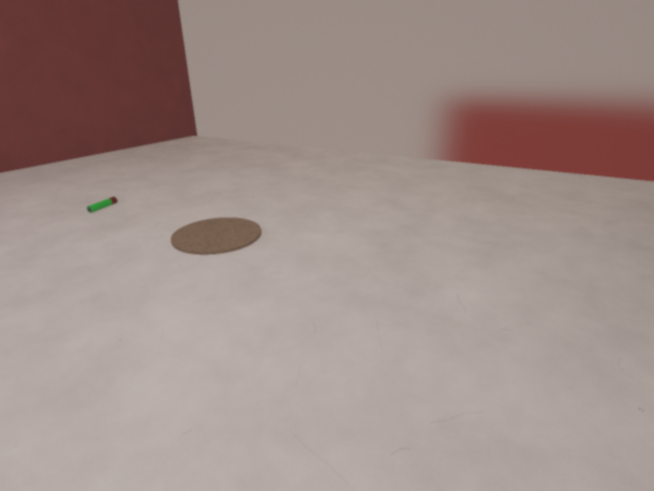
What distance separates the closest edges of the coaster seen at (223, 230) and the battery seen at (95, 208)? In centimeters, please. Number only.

15

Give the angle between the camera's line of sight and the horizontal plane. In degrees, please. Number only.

25

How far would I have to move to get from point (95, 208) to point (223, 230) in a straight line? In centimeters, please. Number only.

21

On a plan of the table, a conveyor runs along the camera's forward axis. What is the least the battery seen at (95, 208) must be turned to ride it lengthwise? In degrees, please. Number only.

18

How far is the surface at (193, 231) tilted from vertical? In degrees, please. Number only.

90

